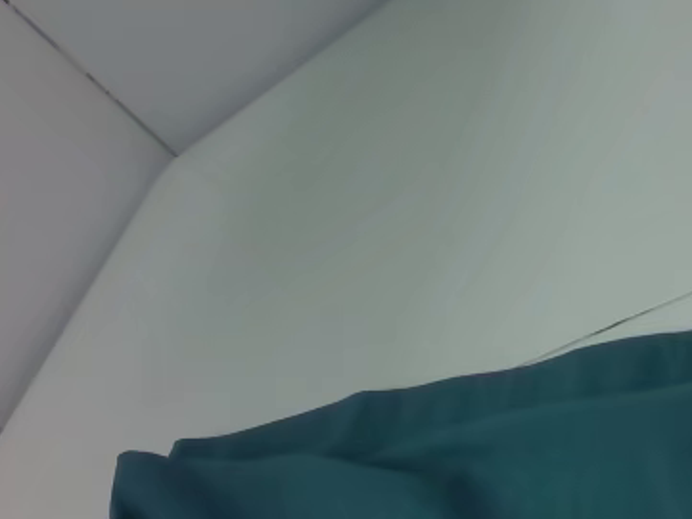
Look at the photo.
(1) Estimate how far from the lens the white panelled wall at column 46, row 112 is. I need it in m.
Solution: About 1.238 m
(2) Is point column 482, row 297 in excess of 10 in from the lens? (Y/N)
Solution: Y
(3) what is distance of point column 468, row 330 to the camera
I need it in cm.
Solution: About 56.3 cm
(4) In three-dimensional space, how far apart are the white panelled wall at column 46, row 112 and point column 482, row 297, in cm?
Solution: About 77.9 cm
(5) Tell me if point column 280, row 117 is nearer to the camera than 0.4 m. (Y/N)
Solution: N
